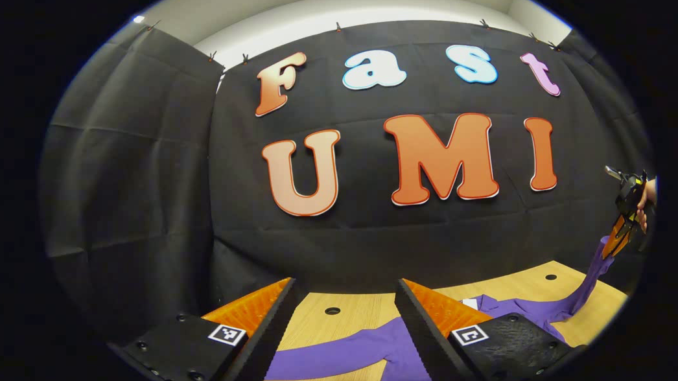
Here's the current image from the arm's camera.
Need to know how much deeper the spot at (265, 134) is than the spot at (424, 257). Answer in a sentence. -> It's 15.8 cm farther away.
Tell me whether the spot at (285, 315) is closer to the camera than the spot at (465, 187). -> Yes.
Say whether the spot at (187, 227) is located less than 200 cm from the camera that shot this. -> Yes.
What distance is the spot at (463, 166) from the camera at? Tell me briefly. -> Looks like 58.8 cm.
What's the depth of the spot at (472, 249) in this frame? Tell me briefly. -> Estimated at 61.4 cm.
